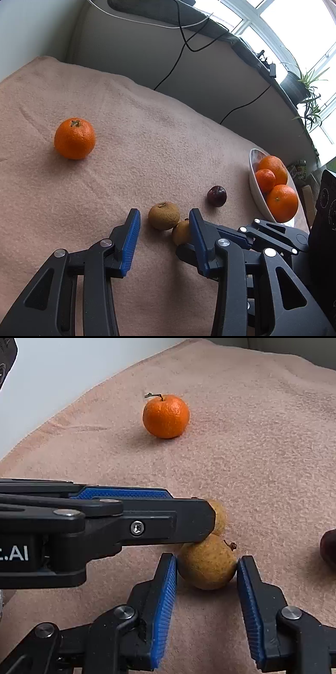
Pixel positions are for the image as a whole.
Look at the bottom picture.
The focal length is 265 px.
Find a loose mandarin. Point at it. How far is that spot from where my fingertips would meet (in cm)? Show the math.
Where the fingertips would meet: pixel (206, 568), depth ≈ 12.9 cm
Loose mandarin: pixel (166, 416), depth ≈ 19.0 cm
Forward = object depth - fingertip depth = 19.0 - 12.9 = 6.1 cm
Right of the fingertips ≈ -2.9 cm
Down from the fingertips ≈ -9.6 cm
Distance = √(forward² + right² + down²) = √(6.1² + (-2.9)² + (-9.6)²) = 11.7 cm
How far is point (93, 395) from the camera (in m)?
0.279
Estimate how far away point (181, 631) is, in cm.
11.0
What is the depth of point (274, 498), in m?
0.149
